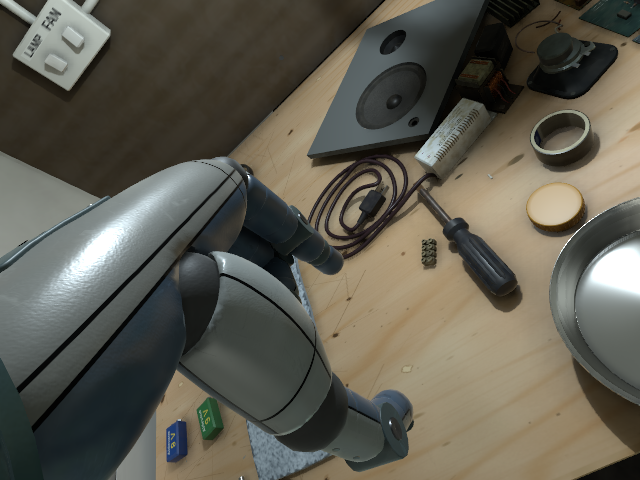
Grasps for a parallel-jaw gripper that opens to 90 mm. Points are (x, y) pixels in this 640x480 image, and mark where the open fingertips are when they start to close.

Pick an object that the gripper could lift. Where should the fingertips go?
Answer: [[538, 99], [595, 30]]

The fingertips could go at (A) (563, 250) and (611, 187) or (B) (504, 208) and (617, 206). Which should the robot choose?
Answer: B

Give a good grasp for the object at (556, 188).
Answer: [[518, 223], [597, 193]]

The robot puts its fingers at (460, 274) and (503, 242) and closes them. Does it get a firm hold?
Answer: Yes

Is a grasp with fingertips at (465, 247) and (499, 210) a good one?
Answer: No

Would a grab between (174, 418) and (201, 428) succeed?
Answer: No

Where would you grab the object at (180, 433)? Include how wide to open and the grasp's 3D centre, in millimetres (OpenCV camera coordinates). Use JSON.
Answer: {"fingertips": [[178, 468], [180, 414]], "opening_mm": 69, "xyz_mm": [-194, 276, 539]}

